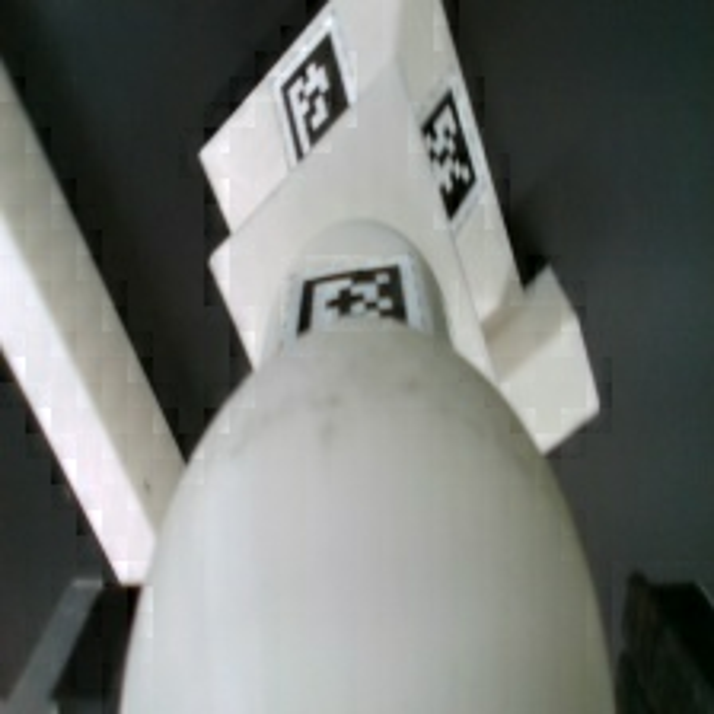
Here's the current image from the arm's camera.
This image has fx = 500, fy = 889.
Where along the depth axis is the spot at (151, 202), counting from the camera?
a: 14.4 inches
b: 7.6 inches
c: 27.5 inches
b
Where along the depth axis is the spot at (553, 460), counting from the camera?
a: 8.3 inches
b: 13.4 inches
a
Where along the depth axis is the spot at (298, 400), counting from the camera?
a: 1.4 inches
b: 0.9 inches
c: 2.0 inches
c
